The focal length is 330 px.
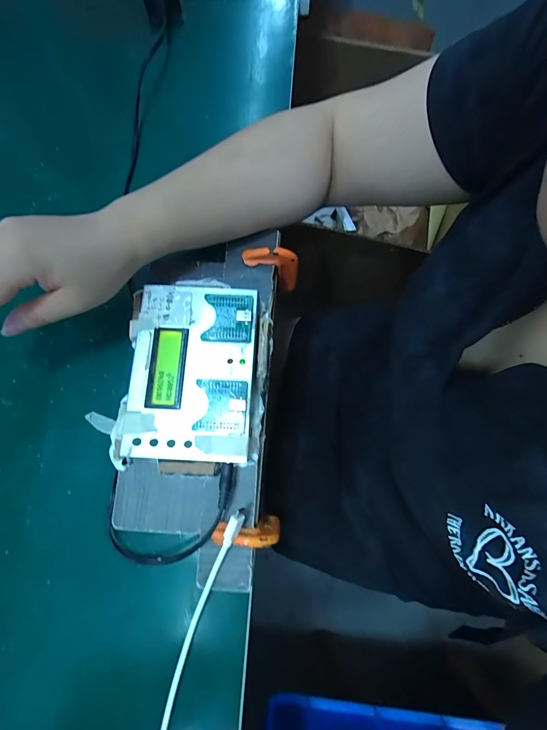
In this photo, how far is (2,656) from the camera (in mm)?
266

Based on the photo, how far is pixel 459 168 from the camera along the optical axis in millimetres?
235

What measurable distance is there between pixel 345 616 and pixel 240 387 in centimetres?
90.8

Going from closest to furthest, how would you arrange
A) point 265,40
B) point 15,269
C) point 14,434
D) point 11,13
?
point 15,269 → point 14,434 → point 11,13 → point 265,40

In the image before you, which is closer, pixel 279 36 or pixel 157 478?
pixel 157 478

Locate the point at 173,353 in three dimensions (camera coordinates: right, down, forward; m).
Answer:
(-0.082, -0.009, 0.273)

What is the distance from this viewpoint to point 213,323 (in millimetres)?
275

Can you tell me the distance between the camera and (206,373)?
0.267m

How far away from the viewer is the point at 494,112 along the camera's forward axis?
0.206 metres

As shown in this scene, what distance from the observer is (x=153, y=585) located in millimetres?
275

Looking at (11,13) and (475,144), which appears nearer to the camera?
(475,144)

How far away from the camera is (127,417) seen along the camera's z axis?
0.856 ft

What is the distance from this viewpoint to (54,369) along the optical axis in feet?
1.048

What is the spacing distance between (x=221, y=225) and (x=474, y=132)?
0.197m

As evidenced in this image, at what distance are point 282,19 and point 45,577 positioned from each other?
4.651 feet

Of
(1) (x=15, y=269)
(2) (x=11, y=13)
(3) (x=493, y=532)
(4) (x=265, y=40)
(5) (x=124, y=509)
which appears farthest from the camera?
(4) (x=265, y=40)

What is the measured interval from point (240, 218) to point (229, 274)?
1.98 inches

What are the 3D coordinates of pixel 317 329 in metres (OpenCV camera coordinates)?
(0.066, -0.052, 0.497)

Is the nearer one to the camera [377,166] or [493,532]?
[493,532]

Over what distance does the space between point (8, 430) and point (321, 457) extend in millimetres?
315

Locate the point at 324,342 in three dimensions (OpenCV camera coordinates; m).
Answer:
(0.073, -0.032, 0.476)

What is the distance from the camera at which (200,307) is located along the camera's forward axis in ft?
0.925

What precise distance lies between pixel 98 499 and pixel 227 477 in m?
0.124
